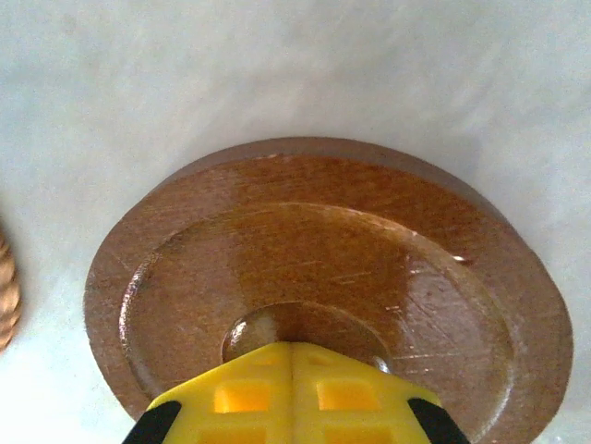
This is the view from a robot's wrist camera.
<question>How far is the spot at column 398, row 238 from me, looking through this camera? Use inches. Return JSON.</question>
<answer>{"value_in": 2.6}</answer>
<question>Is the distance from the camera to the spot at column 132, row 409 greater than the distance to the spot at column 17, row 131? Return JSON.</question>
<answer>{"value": true}</answer>
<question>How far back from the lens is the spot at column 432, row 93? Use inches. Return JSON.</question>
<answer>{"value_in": 2.4}</answer>
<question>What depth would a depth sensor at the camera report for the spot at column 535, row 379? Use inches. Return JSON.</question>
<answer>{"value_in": 3.0}</answer>
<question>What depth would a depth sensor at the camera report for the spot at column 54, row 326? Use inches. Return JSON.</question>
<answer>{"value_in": 4.1}</answer>
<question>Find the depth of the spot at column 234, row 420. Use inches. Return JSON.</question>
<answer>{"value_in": 2.3}</answer>
